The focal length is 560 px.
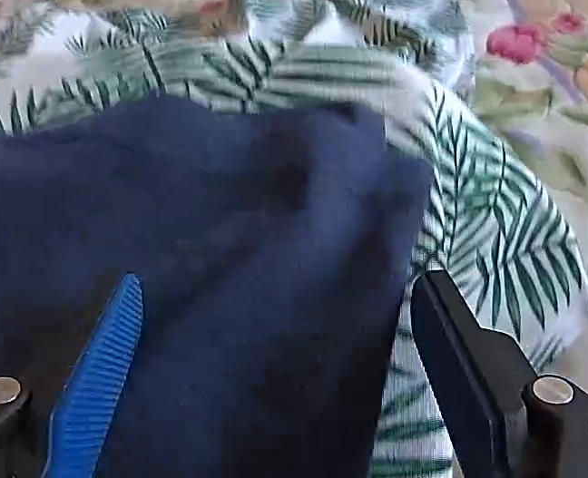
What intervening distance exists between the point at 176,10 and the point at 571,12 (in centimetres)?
58.0

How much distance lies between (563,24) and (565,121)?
0.196 meters

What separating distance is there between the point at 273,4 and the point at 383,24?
145 mm

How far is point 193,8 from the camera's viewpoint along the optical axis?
763mm

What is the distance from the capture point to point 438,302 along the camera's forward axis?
10.2 centimetres

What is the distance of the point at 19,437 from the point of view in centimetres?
7.1

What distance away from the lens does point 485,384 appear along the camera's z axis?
0.081m

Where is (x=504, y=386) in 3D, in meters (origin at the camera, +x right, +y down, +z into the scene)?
(0.032, 0.023, 0.080)

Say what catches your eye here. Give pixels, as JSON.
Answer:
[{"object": "navy garment", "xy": [117, 247]}]

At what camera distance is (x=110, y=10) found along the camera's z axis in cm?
78.6

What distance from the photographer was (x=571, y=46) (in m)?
0.652

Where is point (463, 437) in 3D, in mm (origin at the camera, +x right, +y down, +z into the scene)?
(27, 32, 84)

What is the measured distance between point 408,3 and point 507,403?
72.2 cm

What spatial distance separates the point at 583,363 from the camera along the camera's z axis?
0.450 meters

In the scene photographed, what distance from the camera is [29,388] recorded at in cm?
7.7
